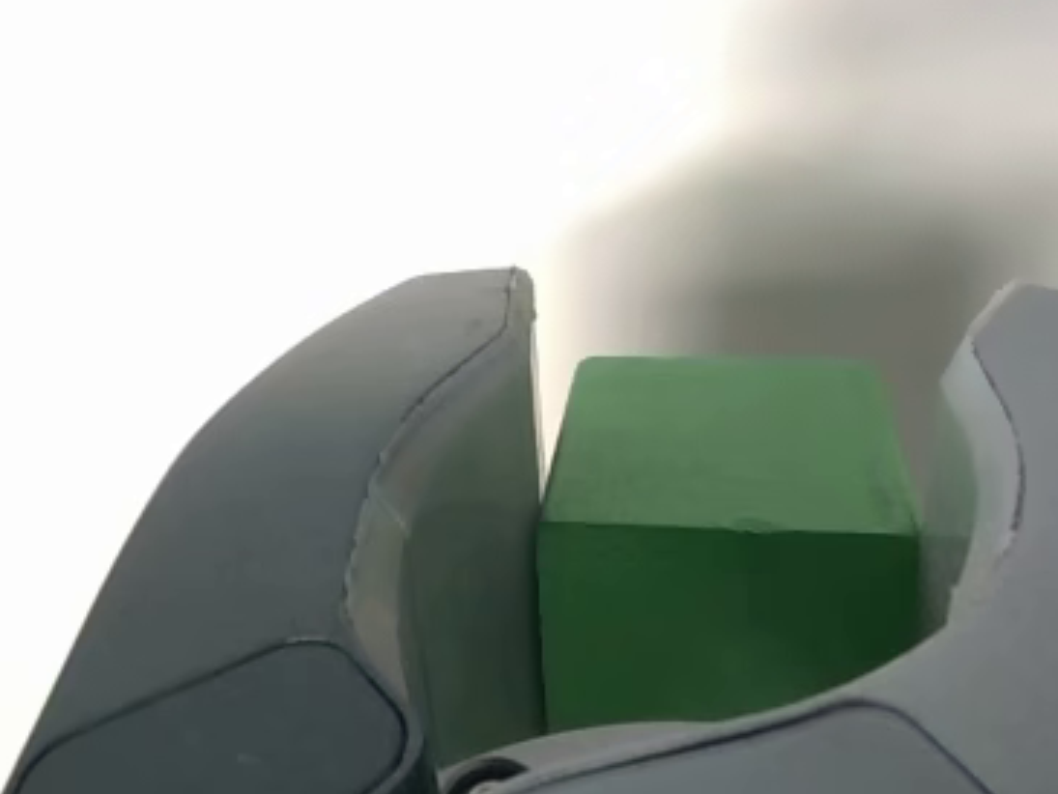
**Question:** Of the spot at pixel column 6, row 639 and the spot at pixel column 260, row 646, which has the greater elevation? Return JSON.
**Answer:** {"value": "spot at pixel column 260, row 646"}

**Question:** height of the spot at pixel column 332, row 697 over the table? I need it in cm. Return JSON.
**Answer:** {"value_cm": 15.8}

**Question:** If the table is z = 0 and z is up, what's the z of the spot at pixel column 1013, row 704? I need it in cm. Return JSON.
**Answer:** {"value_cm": 16.0}

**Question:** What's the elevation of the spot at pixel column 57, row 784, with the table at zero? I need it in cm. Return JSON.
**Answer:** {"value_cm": 16.5}

